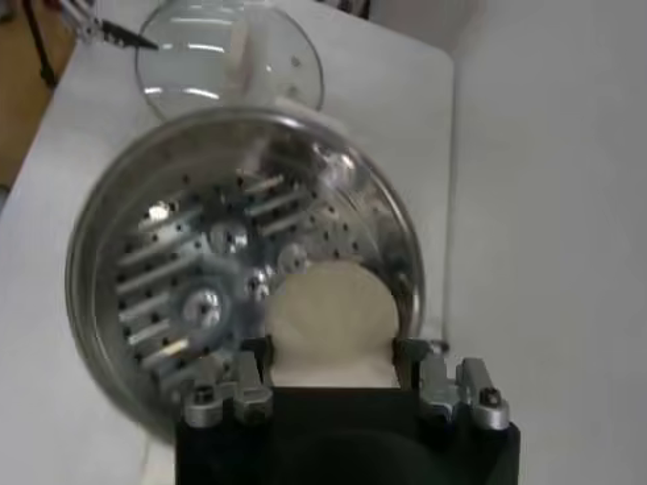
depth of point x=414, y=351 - 8.1 inches.
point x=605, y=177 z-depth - 17.6 inches.
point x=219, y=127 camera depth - 15.8 inches.
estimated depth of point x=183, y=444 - 5.2 inches.
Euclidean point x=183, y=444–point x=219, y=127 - 12.7 inches.
